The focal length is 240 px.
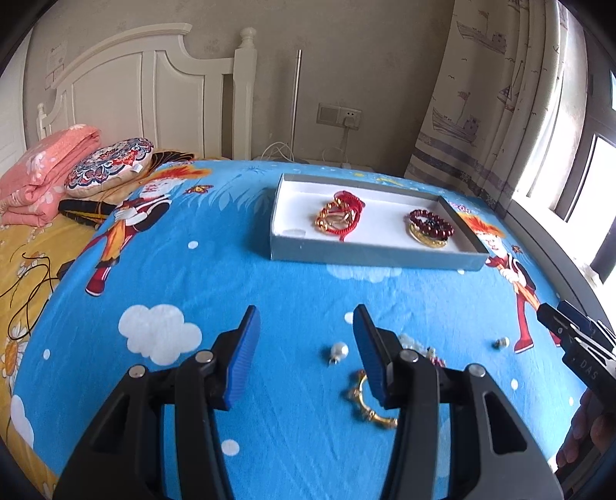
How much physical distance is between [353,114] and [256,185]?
0.701 m

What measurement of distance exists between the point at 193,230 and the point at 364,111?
866mm

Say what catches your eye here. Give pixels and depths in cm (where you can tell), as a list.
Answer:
- pearl earring [339, 350]: 17.1 cm
- patterned cushion [109, 165]
- pink folded blanket [42, 169]
- gold bracelet [366, 403]
- grey tray [369, 262]: 25.6 cm
- dark red bead bracelet [431, 225]

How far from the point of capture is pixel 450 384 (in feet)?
0.211

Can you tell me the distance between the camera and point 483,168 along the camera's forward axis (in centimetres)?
51.6

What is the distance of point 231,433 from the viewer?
121 millimetres

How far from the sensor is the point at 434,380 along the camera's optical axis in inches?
2.37

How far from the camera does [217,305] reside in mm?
201

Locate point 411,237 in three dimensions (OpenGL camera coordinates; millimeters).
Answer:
(149, 23, -316)

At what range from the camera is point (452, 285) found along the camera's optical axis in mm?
252

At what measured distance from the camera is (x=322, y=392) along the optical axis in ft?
0.503

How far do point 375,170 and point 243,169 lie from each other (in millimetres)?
747

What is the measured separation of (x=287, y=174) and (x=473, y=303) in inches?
12.77

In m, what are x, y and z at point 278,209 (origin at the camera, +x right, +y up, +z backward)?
(-0.039, 0.061, -0.320)

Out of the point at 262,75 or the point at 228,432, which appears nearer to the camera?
the point at 228,432

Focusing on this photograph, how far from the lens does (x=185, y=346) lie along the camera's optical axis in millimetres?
166

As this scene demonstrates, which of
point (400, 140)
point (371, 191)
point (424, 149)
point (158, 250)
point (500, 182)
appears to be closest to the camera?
point (158, 250)

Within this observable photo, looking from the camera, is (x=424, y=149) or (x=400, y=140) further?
(x=400, y=140)
